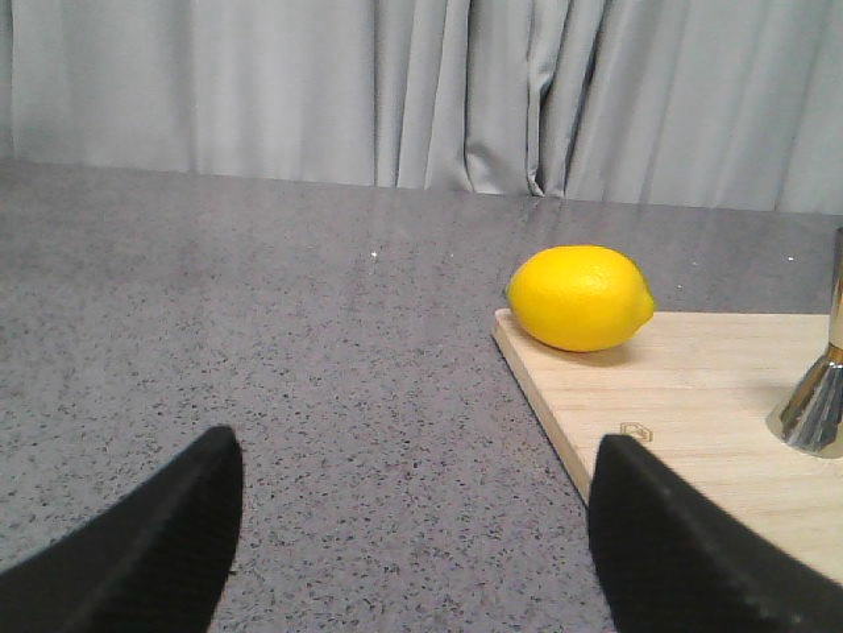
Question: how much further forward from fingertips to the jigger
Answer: 7.9 in

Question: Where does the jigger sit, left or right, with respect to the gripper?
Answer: Right

